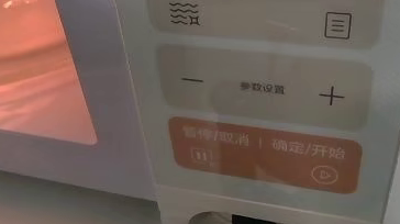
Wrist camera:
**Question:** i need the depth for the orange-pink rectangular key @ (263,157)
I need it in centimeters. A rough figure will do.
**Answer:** 13 cm.

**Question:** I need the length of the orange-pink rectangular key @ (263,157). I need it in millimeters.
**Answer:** 59 mm.

